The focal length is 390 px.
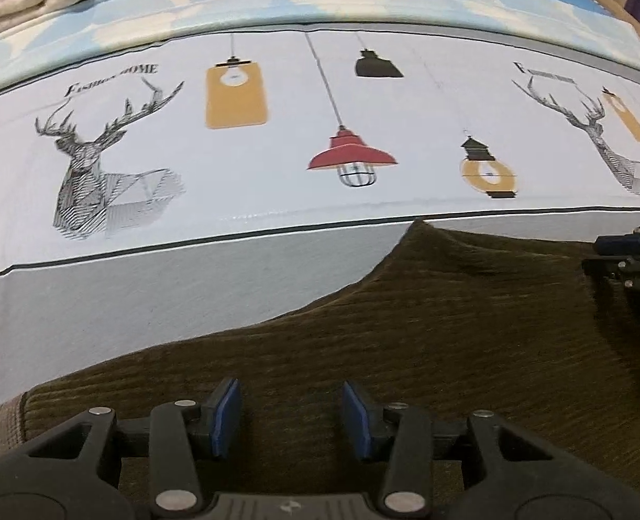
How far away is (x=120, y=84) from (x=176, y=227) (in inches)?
9.40

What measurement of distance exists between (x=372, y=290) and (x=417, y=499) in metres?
0.187

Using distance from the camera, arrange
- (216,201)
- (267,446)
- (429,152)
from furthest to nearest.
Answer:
(429,152)
(216,201)
(267,446)

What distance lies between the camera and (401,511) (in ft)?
0.180

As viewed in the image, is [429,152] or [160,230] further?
[429,152]

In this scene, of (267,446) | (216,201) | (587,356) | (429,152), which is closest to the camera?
(267,446)

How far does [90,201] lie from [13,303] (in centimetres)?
11.4

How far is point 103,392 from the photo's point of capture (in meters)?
0.182

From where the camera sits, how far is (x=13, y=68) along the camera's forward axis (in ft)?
1.352

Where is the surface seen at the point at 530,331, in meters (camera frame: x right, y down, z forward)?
(0.150, 0.048, 0.244)

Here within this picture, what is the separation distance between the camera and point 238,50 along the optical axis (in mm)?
425

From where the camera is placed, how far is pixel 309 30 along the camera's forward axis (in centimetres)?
46.0

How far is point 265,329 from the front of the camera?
0.735 ft

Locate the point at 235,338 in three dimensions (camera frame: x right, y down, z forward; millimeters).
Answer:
(-48, 45, 217)

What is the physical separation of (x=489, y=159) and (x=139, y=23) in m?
0.511

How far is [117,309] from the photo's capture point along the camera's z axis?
0.256 metres

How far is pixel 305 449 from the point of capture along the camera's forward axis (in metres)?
0.188

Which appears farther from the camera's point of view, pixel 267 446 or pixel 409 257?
pixel 409 257

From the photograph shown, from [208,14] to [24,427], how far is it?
1.790 feet

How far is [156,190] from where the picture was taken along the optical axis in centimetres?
31.0

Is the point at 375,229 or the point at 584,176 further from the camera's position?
the point at 584,176

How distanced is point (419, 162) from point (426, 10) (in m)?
0.360

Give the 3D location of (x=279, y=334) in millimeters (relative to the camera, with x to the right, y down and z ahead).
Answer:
(-23, 43, 223)
